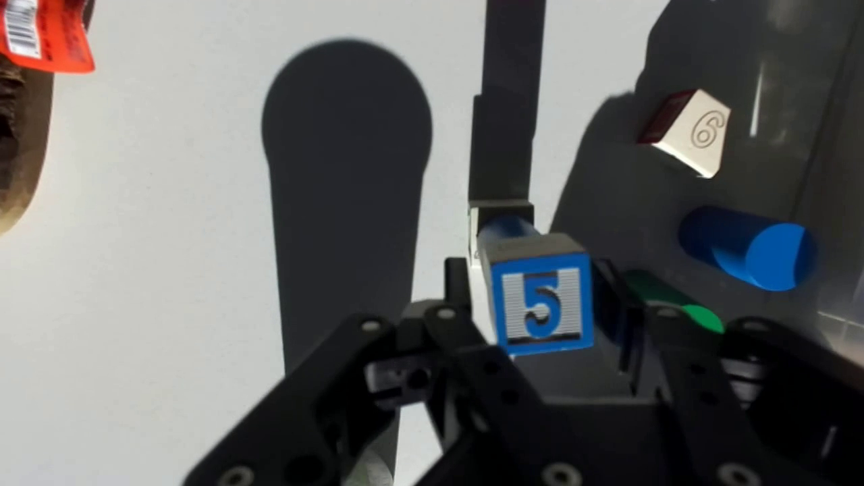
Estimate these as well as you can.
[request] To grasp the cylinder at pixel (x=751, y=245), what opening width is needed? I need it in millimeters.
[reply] 30 mm.
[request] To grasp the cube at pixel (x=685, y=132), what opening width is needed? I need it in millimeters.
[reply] 34 mm.
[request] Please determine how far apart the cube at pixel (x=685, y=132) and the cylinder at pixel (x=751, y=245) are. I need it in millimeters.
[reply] 58 mm.
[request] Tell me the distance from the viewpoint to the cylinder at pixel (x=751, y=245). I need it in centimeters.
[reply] 20.4 cm.
